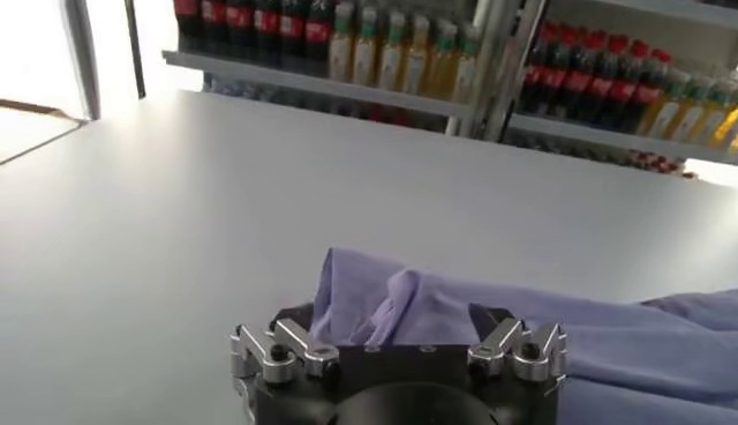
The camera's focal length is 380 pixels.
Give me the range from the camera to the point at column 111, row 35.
159.4 cm or so.
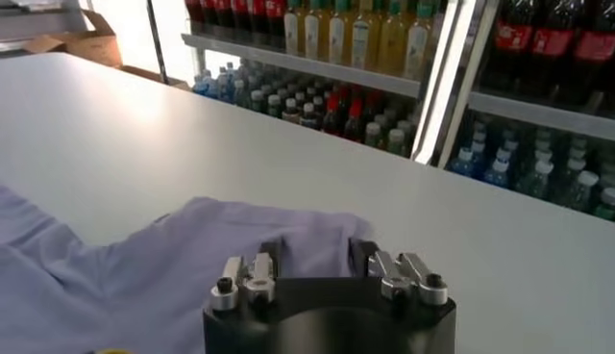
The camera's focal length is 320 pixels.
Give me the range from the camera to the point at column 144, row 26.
215.2 cm or so.
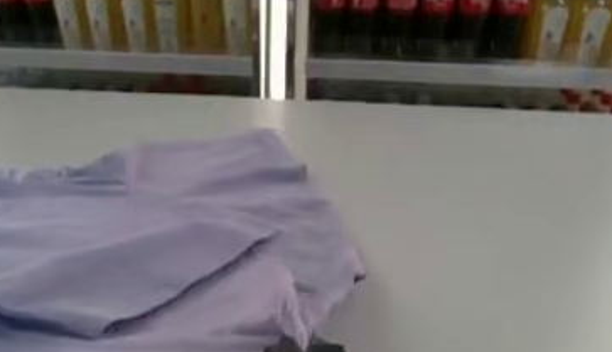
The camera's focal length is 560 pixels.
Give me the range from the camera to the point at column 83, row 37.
121.8 cm or so.
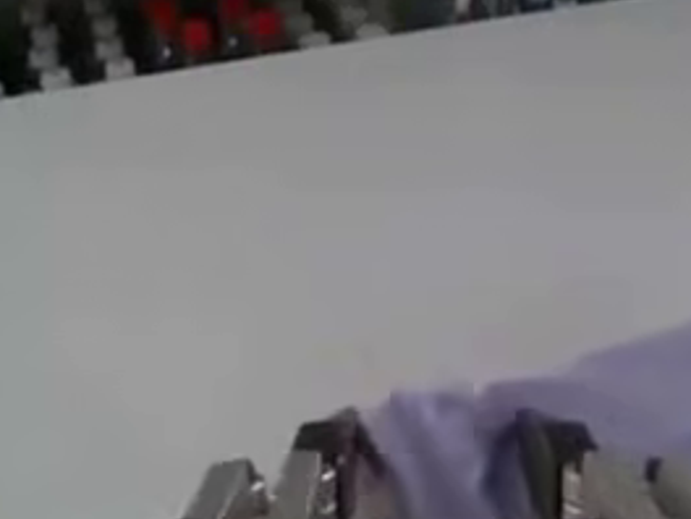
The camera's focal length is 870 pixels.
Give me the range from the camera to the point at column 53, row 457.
23.2 cm or so.
